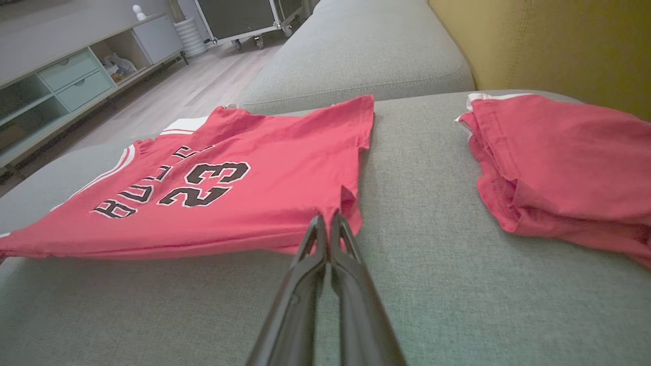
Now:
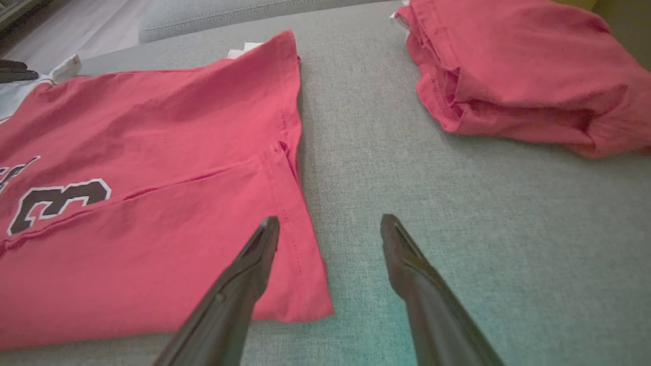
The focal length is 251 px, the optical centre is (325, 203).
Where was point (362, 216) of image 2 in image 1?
[422, 299]
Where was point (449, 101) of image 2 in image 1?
[508, 202]
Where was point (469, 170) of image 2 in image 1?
[526, 268]
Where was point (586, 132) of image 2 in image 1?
[647, 244]
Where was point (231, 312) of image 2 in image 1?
on the gripper
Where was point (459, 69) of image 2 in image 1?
[516, 180]
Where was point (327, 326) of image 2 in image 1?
out of view
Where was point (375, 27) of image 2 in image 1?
[439, 121]
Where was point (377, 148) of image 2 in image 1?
[438, 237]
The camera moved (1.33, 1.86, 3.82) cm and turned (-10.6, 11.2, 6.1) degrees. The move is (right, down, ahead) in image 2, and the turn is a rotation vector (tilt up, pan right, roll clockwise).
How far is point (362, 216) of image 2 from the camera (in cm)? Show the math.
Match in image 1: (422, 299)
Lens distortion: small
Without the rotation = (422, 299) rotated by (10.6, -11.2, -6.1) degrees = (372, 238)
Parallax in y = 238 - 216 = 22 px
Pixels from centre = 238 - 203 = 35 px
Depth = (focal length * move down - pixels from centre * move ahead) / parallax = (251 * 1.86 - 35 * 3.82) / 22 = (466.86 - 133.7) / 22 = 333.16 / 22 = 15.1 cm
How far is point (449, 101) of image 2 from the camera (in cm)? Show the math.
Match in image 1: (508, 202)
Lens distortion: small
Without the rotation = (508, 202) rotated by (10.6, -11.2, -6.1) degrees = (441, 142)
Parallax in y = 142 - 101 = 41 px
Pixels from centre = 142 - 203 = -61 px
Depth = (focal length * move down - pixels from centre * move ahead) / parallax = (251 * 1.86 - (-61) * 3.82) / 41 = (466.86 - (-233.02)) / 41 = 699.88 / 41 = 17.1 cm
